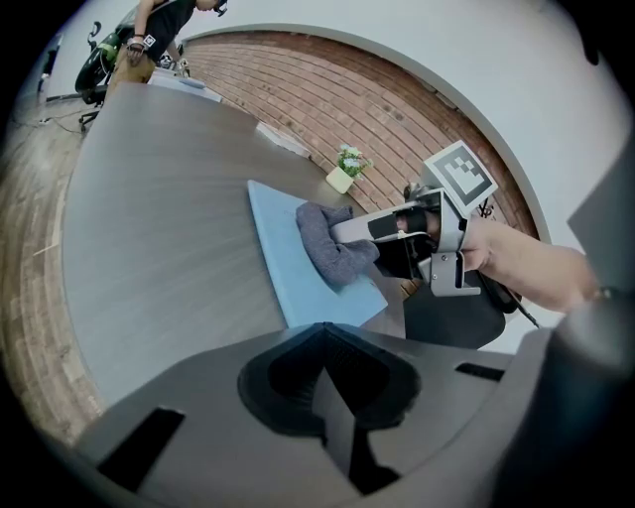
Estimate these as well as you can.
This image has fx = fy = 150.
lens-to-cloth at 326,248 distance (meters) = 0.16
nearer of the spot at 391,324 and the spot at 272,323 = spot at 272,323
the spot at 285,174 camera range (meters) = 0.32
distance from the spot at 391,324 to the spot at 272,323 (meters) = 0.18
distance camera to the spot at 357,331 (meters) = 0.09
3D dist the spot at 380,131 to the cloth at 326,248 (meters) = 0.73
